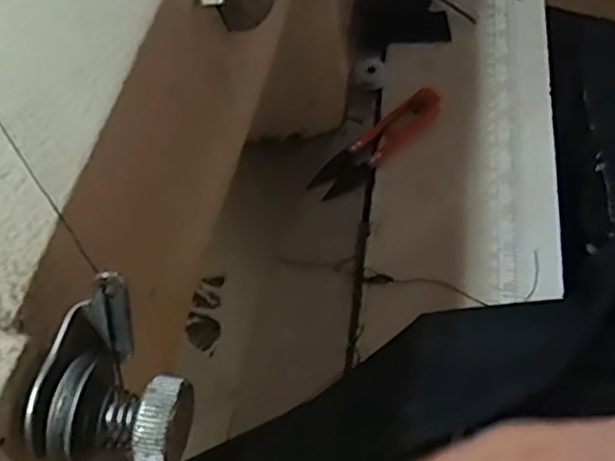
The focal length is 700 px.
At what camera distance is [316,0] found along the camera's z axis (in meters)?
0.347

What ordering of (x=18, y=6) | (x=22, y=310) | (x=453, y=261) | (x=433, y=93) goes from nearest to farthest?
(x=22, y=310)
(x=18, y=6)
(x=453, y=261)
(x=433, y=93)

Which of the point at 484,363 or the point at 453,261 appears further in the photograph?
the point at 453,261

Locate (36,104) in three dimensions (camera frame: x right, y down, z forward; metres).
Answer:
(-0.050, -0.023, 0.130)

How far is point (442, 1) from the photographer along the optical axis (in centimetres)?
48.8

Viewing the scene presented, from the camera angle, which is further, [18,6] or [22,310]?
[18,6]

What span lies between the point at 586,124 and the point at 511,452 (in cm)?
40.7

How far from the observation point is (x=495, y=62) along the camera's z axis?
1.536 ft

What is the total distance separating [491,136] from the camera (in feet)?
1.416

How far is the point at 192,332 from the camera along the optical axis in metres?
0.361

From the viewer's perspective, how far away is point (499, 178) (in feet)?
1.352

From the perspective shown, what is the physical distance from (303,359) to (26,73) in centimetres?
24.6

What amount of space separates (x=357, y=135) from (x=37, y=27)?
0.308 m

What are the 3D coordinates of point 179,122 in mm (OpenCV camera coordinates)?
(-28, -24, 157)

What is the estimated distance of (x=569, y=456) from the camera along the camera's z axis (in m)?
0.234

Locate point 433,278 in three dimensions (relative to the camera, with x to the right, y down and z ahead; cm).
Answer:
(6.9, 2.6, 37.7)

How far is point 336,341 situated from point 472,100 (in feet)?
0.629

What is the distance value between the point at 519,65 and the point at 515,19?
0.044 meters

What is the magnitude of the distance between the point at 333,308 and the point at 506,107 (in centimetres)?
18.1

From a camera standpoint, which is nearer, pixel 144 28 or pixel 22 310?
pixel 22 310

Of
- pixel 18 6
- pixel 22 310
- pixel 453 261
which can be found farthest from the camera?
pixel 453 261

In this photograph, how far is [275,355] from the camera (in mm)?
355

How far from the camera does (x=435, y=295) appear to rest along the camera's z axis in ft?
1.212
